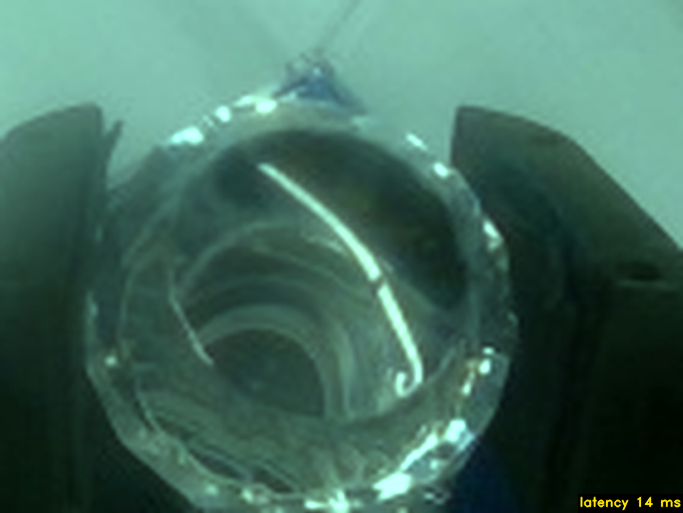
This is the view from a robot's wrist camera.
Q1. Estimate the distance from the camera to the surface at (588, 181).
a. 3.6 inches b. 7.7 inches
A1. a.

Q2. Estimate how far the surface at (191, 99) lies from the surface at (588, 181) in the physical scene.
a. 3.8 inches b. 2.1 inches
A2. a.

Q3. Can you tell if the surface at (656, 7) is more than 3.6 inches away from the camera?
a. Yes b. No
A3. a.

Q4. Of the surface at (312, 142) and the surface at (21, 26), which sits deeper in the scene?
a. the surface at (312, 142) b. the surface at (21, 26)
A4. b.

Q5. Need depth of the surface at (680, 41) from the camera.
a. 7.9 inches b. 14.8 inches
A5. a.

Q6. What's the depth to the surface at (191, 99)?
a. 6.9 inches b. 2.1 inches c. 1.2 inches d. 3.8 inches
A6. a.

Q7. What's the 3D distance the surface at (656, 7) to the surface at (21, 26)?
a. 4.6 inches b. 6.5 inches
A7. a.

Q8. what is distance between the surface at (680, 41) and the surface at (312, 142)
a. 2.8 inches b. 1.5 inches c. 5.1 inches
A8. c.

